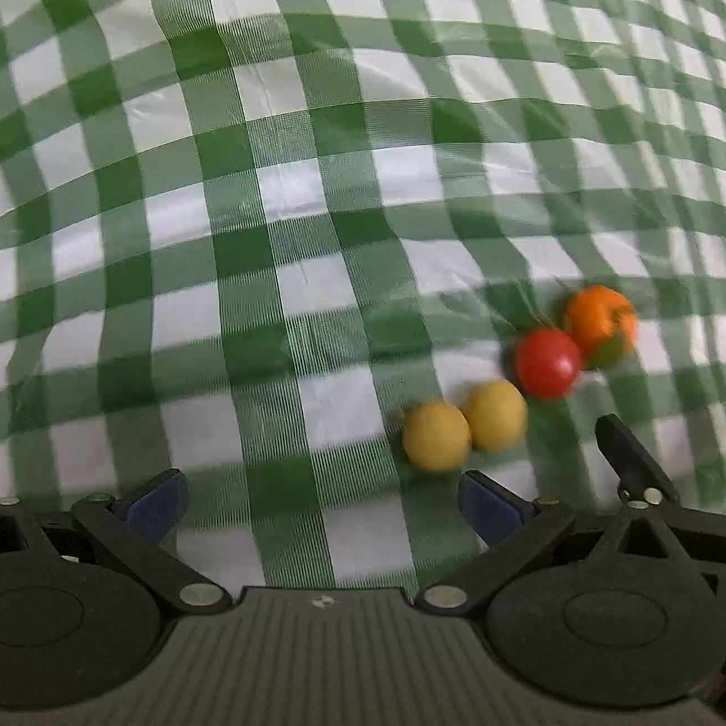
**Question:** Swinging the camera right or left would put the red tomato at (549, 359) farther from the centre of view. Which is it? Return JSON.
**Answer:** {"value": "left"}

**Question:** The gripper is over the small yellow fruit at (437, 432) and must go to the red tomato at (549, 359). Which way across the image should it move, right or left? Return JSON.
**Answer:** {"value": "right"}

